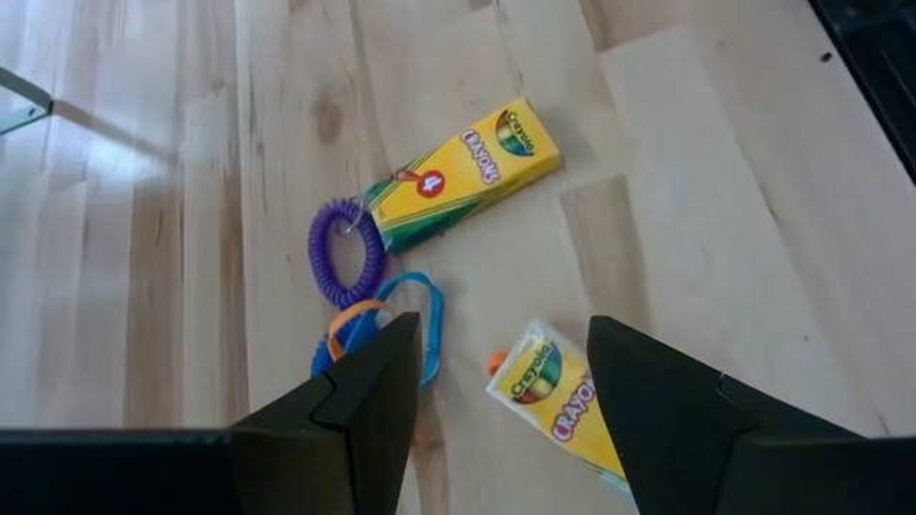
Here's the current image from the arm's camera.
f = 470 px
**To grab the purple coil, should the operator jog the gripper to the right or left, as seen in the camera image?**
left

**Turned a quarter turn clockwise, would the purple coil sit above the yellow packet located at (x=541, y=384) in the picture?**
yes

